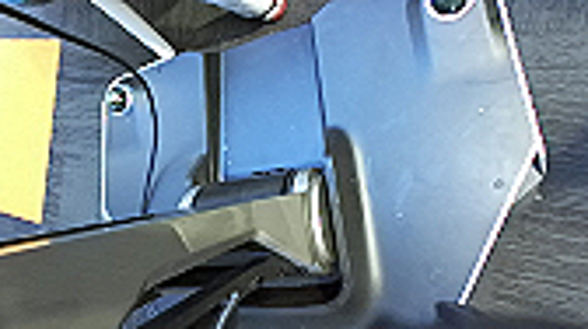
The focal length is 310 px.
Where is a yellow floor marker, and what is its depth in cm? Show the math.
Location: (29, 54)
Edge pixels: (29, 40), (29, 218)
Apparent size = 218 - 40 = 178 px
Real size ≈ 60.5 cm
Depth = focal length * real size / apparent size = 310 * 60.5 / 178 = 105.4 cm
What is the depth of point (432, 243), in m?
0.36
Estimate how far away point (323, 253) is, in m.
0.34
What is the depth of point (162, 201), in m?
0.51
